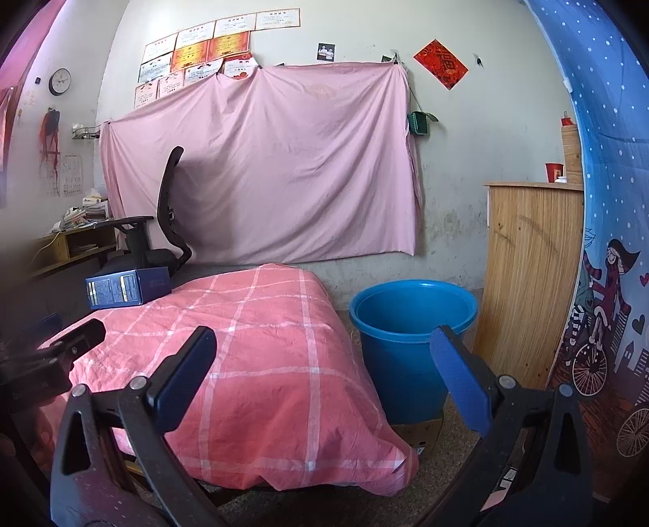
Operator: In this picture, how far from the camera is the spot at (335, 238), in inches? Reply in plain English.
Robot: From the viewpoint of this photo, the spot at (335, 238) is 51.9 inches away.
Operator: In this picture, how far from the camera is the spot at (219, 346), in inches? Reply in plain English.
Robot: From the viewpoint of this photo, the spot at (219, 346) is 10.9 inches away.
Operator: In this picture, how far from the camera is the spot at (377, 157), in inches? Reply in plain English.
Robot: From the viewpoint of this photo, the spot at (377, 157) is 48.1 inches away.
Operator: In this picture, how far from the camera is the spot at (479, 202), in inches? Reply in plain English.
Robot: From the viewpoint of this photo, the spot at (479, 202) is 53.7 inches away.
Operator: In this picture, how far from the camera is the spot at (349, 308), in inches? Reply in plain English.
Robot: From the viewpoint of this photo, the spot at (349, 308) is 19.4 inches away.
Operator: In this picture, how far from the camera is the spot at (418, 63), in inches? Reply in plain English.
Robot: From the viewpoint of this photo, the spot at (418, 63) is 44.7 inches away.
